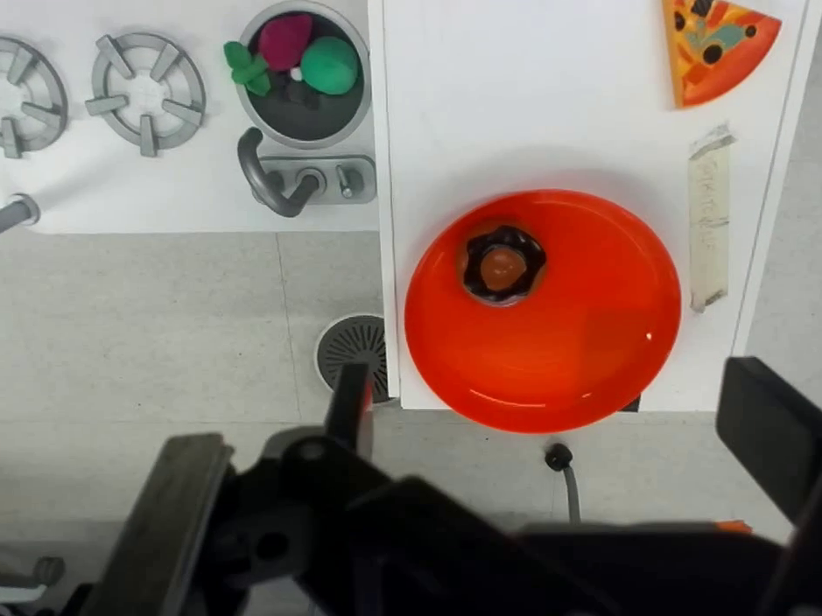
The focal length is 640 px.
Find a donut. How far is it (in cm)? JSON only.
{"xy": [502, 267], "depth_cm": 41.9}
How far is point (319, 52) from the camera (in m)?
0.756
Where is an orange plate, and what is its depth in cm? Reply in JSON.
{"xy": [556, 346], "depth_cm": 46.4}
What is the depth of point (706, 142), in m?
0.397
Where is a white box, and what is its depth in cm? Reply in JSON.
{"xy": [503, 96], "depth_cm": 39.5}
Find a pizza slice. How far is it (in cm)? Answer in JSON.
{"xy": [719, 52], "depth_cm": 36.4}
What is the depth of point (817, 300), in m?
1.334
